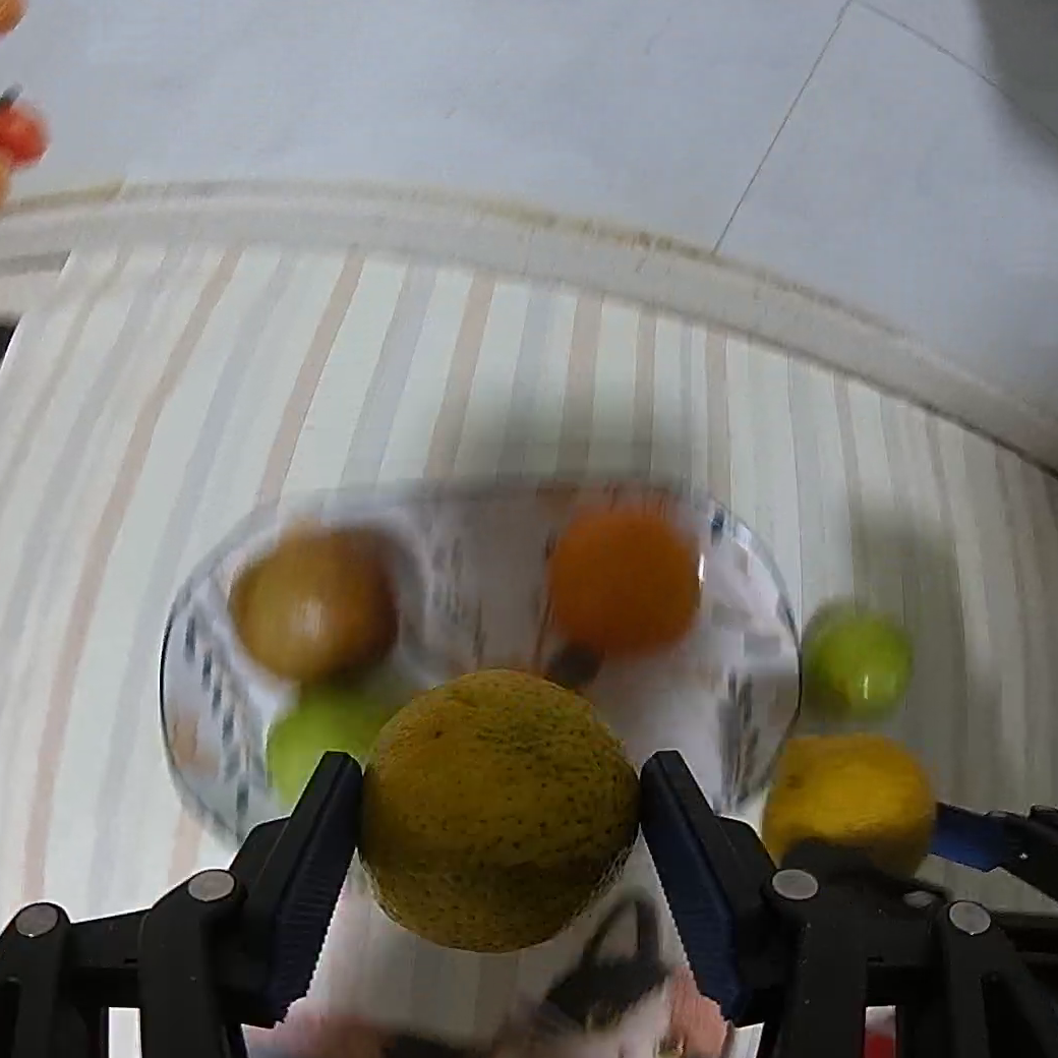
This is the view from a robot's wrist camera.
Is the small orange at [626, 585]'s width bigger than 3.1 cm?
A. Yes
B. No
A
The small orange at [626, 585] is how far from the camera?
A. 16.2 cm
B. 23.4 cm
B
